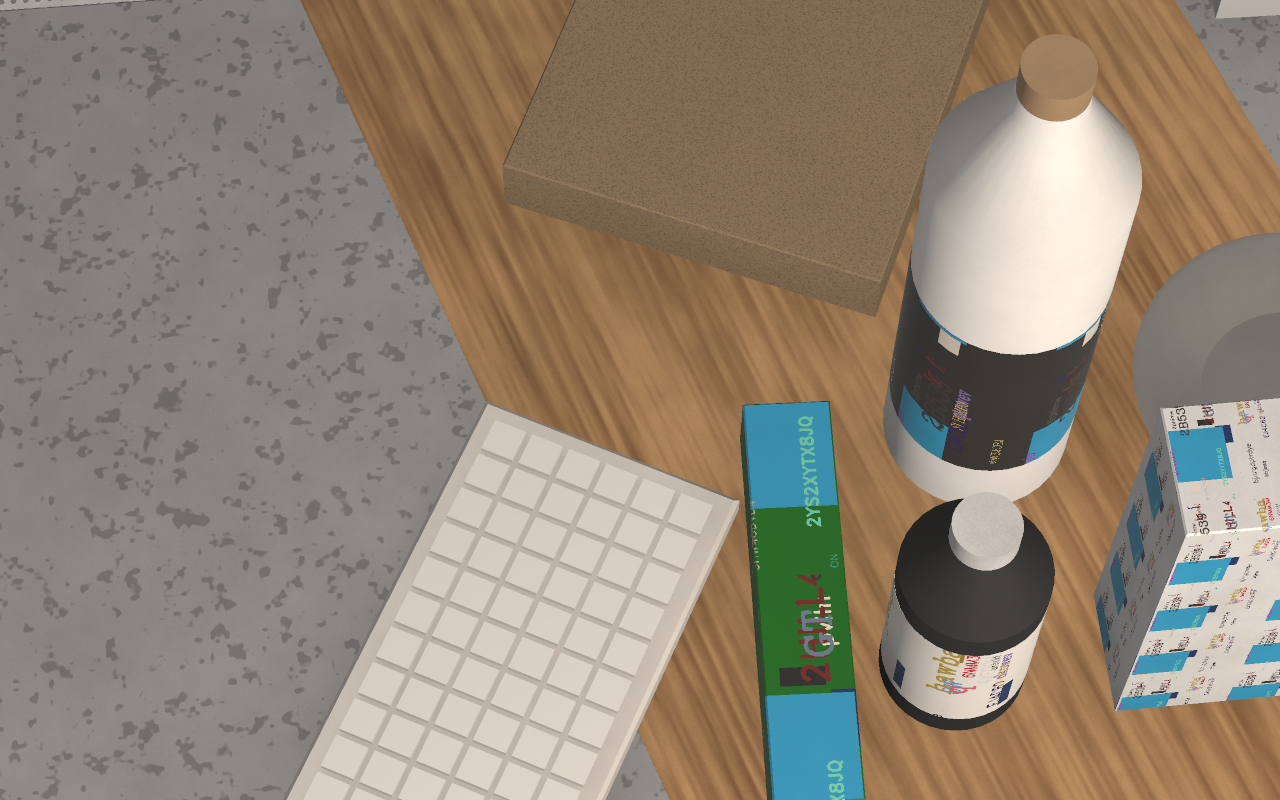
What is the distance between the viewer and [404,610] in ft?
4.58

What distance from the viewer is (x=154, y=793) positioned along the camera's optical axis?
137.3 centimetres

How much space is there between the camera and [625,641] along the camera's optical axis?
1388mm

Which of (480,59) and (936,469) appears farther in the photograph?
(480,59)

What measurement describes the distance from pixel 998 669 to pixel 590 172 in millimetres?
326

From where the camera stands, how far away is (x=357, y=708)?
4.505ft

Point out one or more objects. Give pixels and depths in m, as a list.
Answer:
- bottle (1009, 277): 1.243 m

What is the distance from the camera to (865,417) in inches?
57.44

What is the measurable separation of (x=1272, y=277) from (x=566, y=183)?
34.5 centimetres

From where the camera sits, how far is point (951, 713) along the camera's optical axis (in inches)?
53.90

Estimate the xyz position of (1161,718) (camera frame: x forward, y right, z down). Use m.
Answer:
(1.391, 0.237, 0.145)

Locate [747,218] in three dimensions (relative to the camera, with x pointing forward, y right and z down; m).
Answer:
(1.466, 0.052, -0.087)

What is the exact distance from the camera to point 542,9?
5.126ft

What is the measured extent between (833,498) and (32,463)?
0.38 metres

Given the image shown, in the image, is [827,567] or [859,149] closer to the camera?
[827,567]

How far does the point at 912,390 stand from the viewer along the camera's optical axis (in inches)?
54.20

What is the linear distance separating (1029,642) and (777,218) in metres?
0.26
